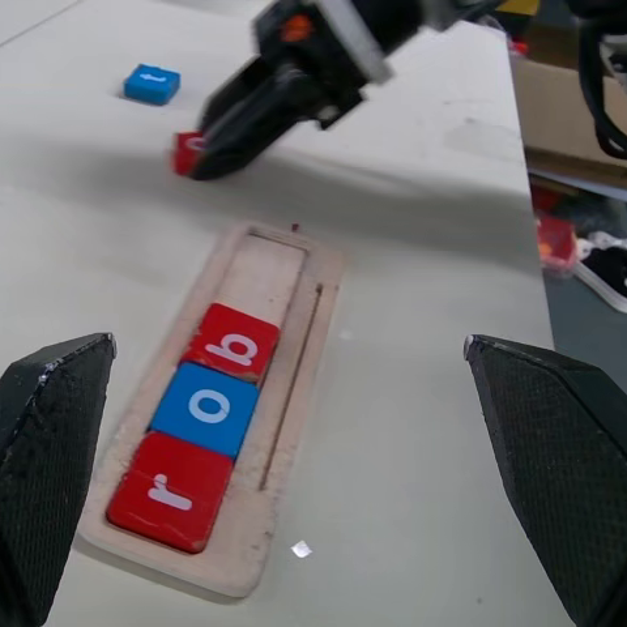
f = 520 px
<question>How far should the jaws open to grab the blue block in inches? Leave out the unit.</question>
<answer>1.3</answer>
